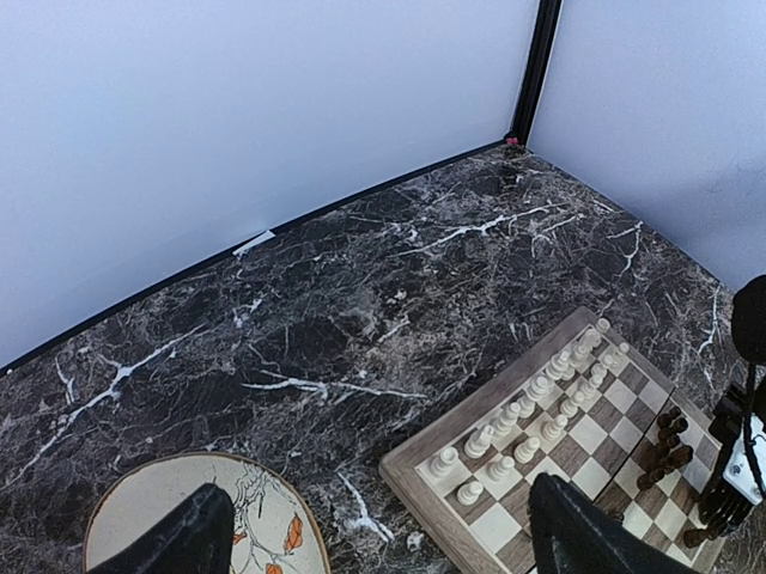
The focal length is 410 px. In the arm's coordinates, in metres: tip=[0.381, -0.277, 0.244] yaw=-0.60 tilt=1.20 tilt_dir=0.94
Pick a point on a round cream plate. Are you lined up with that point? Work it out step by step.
Round cream plate: pixel (278, 538)
Going straight down, the gripper lands: below the image
Offset right in the image ≈ -0.062 m
Offset up in the image ≈ 0.027 m
Image right, in the arm's axes = (cos(yaw), sin(yaw)) = (cos(-0.60), sin(-0.60)) = (0.825, -0.565)
Image up, in the arm's axes = (-sin(yaw), cos(yaw)) = (0.565, 0.825)
Move = offset right · image right + offset up · image up = -0.062 · (0.825, -0.565) + 0.027 · (0.565, 0.825) = (-0.036, 0.057) m
Target = tip + move = (0.381, -0.277) + (-0.036, 0.057) = (0.345, -0.220) m
Length of the move = √((-0.036)² + 0.057²) = 0.067 m
Lined up (within 0.02 m)? 0.067 ≥ 0.02, so no
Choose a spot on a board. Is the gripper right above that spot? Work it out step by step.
Board: pixel (602, 453)
Going straight down, the gripper lands: below the image
Offset right in the image ≈ 0.210 m
Offset up in the image ≈ 0.083 m
Image right, in the arm's axes = (cos(yaw), sin(yaw)) = (cos(-0.60), sin(-0.60)) = (0.825, -0.565)
Image up, in the arm's axes = (-sin(yaw), cos(yaw)) = (0.565, 0.825)
Move = offset right · image right + offset up · image up = 0.210 · (0.825, -0.565) + 0.083 · (0.565, 0.825) = (0.220, -0.050) m
Target = tip + move = (0.381, -0.277) + (0.220, -0.050) = (0.601, -0.327) m
Length of the move = √(0.220² + (-0.050)²) = 0.226 m
Lined up (within 0.02 m)? 0.226 ≥ 0.02, so no
